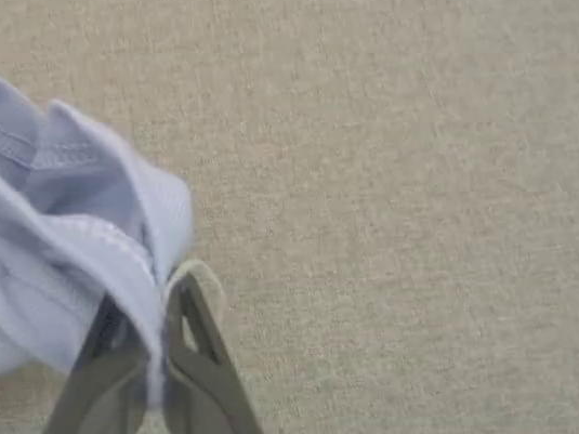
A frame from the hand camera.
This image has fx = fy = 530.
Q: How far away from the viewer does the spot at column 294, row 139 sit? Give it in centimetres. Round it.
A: 22
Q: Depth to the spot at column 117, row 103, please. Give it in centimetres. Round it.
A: 22
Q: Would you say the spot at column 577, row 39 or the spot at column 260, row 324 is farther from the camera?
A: spot at column 577, row 39
